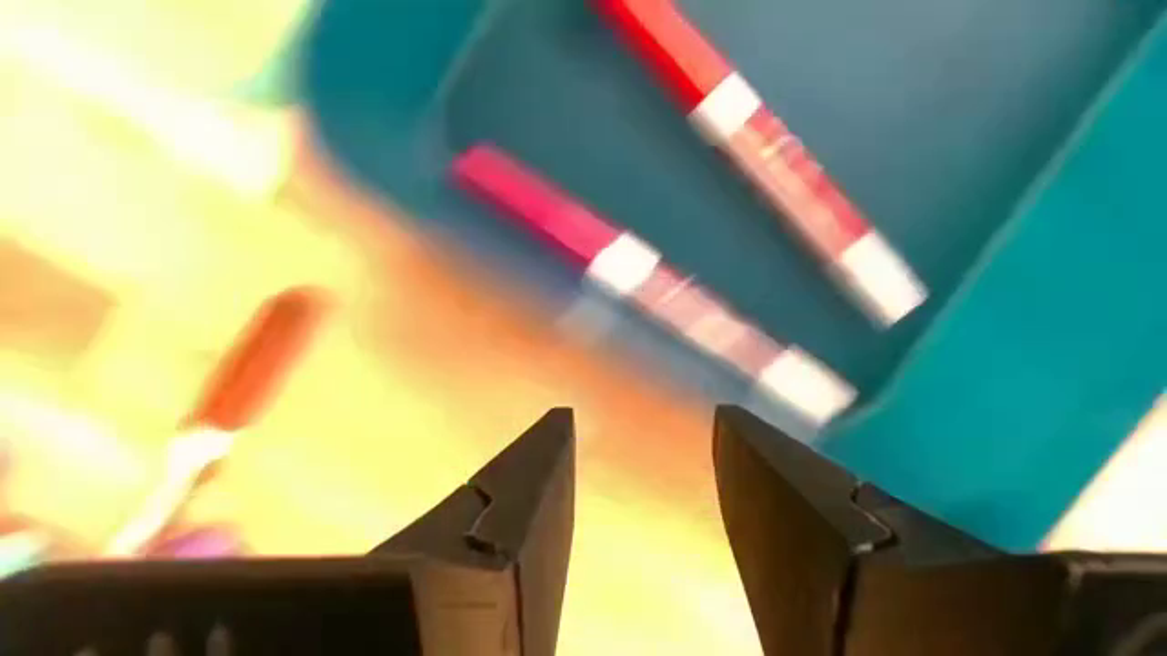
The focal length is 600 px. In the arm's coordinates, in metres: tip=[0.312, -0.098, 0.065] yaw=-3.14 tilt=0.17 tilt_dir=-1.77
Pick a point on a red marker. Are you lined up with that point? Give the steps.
Red marker: pixel (739, 126)
Where the gripper would land: (622, 338)
Offset right in the image ≈ 0.032 m
Offset up in the image ≈ 0.062 m
Image right, in the arm's axes = (cos(yaw), sin(yaw)) = (cos(-3.14), sin(-3.14)) = (-1.000, -0.002)
Image up, in the arm's axes = (-sin(yaw), cos(yaw)) = (0.002, -1.000)
Move = offset right * image right + offset up * image up = 0.032 * (-1.000, -0.002) + 0.062 * (0.002, -1.000) = (-0.032, -0.062) m
New position = tip + move = (0.312, -0.098) + (-0.032, -0.062) = (0.280, -0.160) m
Distance to move = sqrt((-0.032)^2 + (-0.062)^2) = 0.070 m
Lined up (within 0.02 m)? 0.070 >= 0.02, so no
